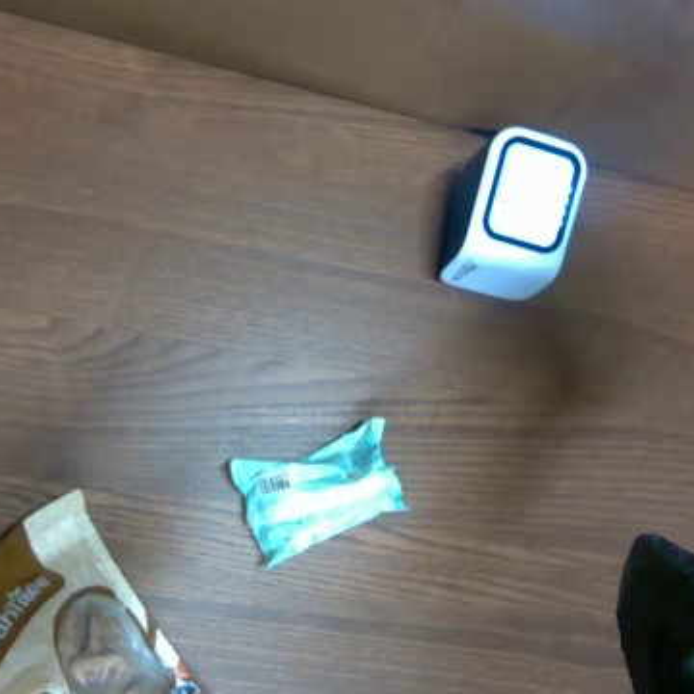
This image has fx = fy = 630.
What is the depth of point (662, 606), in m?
0.075
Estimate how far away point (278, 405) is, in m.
0.511
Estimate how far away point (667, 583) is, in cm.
7.7
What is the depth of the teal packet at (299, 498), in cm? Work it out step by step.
True span ≈ 12.5 cm
Opposite edges: (244, 515), (394, 471)
Apparent span = √((394 - 244)² + (515 - 471)²) = 156 px
Depth = focal length × true span / apparent span = 630 × 12.5 / 156 = 50.5 cm
